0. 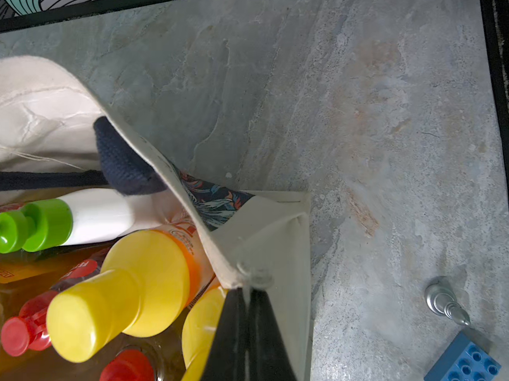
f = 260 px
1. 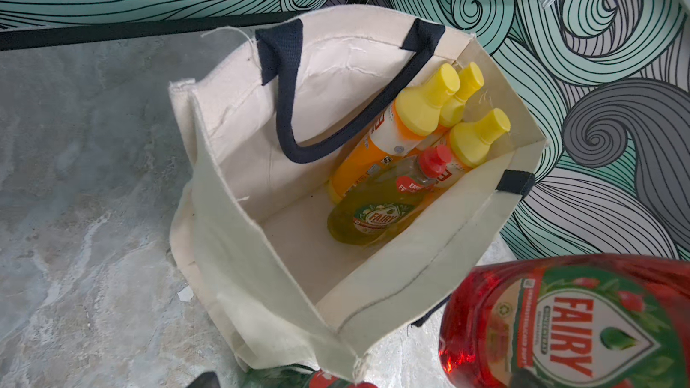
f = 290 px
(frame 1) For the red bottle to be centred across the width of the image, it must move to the left.
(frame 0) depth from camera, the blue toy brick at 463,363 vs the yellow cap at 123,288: farther
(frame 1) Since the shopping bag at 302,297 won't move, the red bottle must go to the left in the image to meet it.
